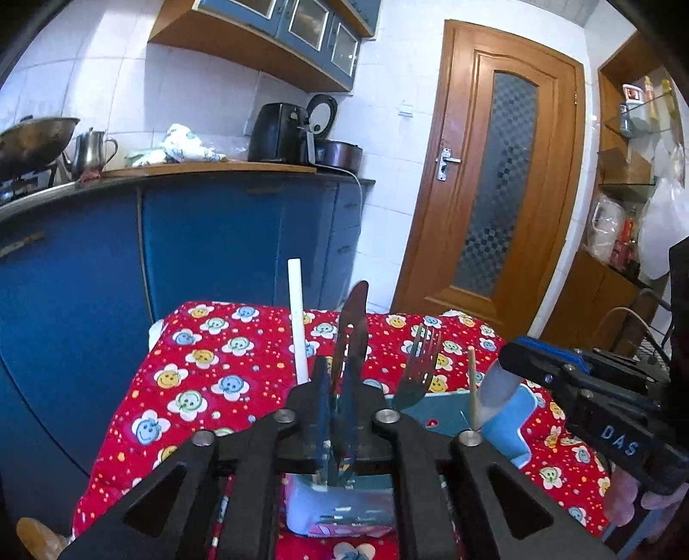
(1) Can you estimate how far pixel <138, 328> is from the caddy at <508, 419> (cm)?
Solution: approx. 64.6 cm
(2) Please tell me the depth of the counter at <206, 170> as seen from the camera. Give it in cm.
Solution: approx. 46.4 cm
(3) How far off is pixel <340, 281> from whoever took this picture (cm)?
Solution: approx. 152.3 cm
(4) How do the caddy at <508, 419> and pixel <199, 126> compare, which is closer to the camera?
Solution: the caddy at <508, 419>
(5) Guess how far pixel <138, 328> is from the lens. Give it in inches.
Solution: approx. 17.9 in
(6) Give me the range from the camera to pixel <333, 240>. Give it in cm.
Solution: approx. 123.8 cm
